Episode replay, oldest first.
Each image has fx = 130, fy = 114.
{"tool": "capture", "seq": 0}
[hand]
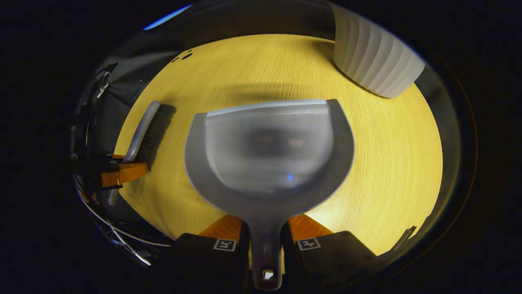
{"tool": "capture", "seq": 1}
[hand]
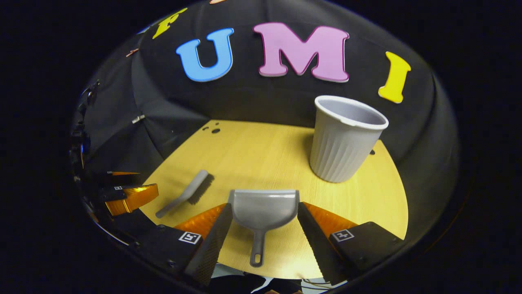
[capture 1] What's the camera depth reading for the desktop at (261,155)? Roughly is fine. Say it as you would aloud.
five hundred forty-one millimetres
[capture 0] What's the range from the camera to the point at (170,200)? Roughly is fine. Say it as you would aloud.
one hundred eighty-two millimetres
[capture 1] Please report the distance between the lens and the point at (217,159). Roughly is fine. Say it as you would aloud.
five hundred thirty-eight millimetres
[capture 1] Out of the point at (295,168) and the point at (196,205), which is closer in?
the point at (196,205)
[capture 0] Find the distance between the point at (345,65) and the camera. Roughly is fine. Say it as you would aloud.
one hundred sixty-two millimetres
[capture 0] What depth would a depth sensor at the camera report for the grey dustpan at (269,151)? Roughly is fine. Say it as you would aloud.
one hundred fifty-nine millimetres
